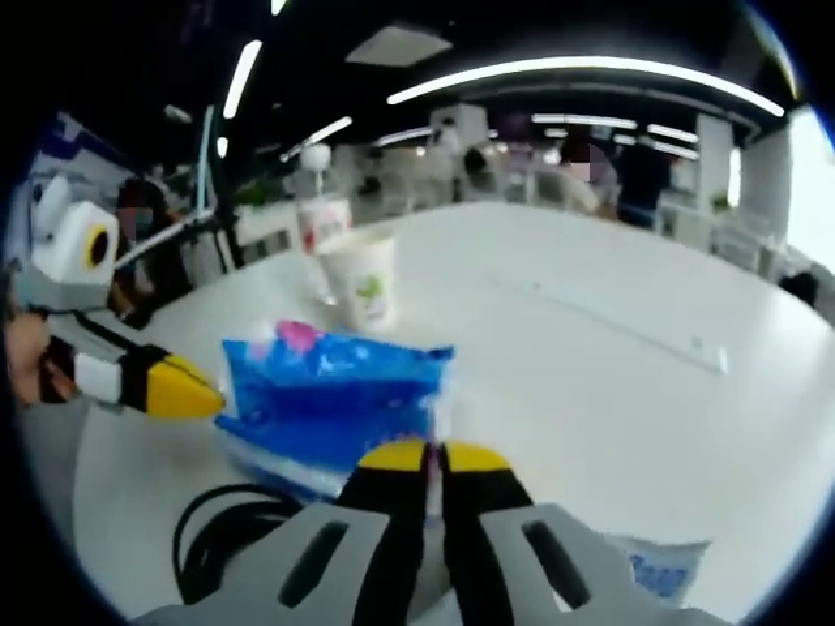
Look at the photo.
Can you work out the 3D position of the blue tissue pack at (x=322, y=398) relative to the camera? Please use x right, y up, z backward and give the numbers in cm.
-5.4, -4.1, -12.9
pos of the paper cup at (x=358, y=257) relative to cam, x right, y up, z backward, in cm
-5.4, 4.6, -20.3
